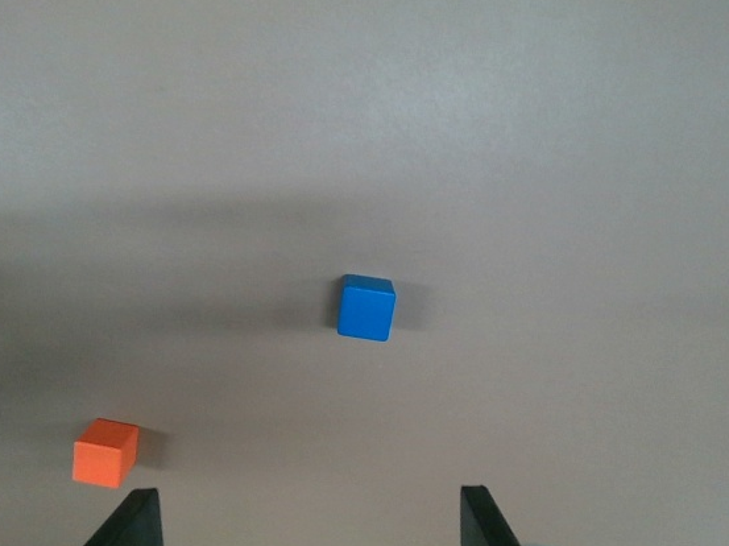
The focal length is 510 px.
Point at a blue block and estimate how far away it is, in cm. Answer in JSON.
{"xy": [369, 297], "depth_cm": 48.1}
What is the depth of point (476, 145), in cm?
48.3
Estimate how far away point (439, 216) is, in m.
0.50
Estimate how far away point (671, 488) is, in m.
0.60
